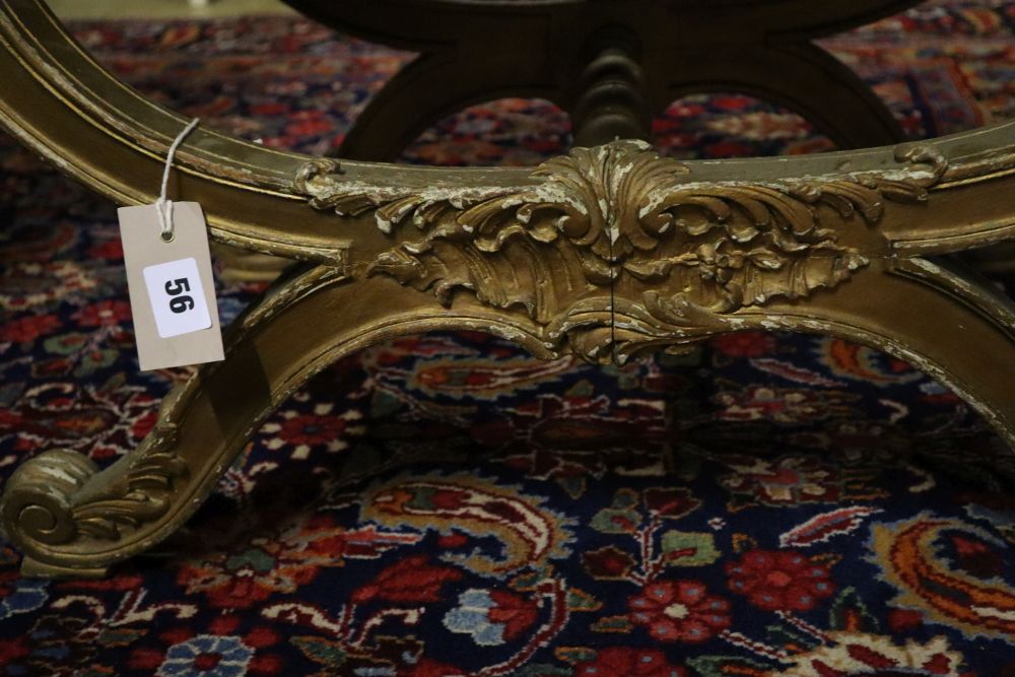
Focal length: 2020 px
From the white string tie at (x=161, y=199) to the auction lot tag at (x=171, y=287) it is 5 centimeters.
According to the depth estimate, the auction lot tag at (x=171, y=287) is 101 centimeters from the camera.
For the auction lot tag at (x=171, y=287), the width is 4 centimeters.
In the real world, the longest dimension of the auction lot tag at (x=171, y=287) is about 8 centimeters.
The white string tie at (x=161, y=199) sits 102 centimeters from the camera.
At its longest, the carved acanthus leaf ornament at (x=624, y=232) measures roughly 31 centimeters.
